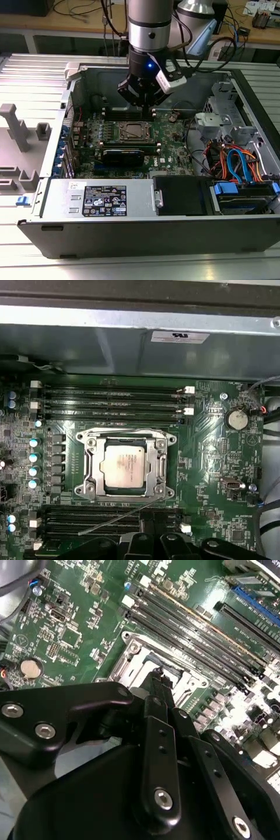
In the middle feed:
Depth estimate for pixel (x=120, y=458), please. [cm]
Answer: Around 22.8 centimeters.
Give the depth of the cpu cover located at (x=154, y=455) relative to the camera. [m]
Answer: Around 0.230 meters.
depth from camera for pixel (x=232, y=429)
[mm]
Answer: Around 239 millimeters.
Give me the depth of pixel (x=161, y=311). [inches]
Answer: Around 3.5 inches.
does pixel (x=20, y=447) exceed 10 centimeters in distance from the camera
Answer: Yes.
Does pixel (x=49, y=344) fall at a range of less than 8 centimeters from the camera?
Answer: No.
